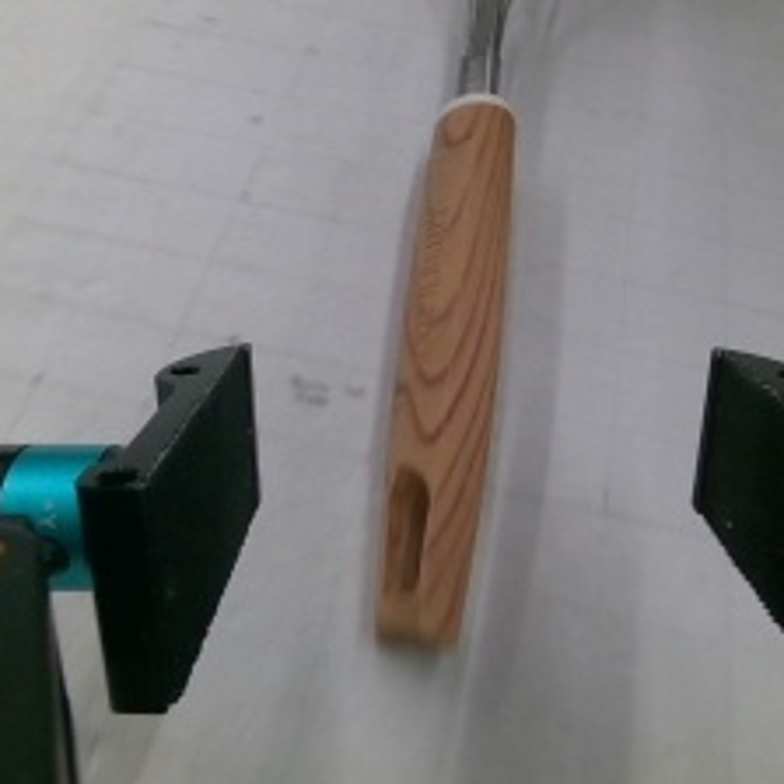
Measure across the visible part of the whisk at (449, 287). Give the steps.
True span ≈ 1.9 cm
Endpoints: (410, 282), (503, 296)
Span in the image = √((503 - 410)² + (296 - 282)²) = 94 px
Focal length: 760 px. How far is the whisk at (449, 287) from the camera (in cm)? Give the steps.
Distance from the camera = focal length × true span / span in the image = 760 × 1.9 / 94 = 15.4 cm
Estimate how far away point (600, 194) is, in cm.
19.8
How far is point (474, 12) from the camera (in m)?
0.23
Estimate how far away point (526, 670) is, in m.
0.14
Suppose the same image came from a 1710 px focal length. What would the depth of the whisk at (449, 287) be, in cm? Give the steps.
Distance from the camera = focal length × true span / span in the image = 1710 × 1.9 / 94 = 34.6 cm
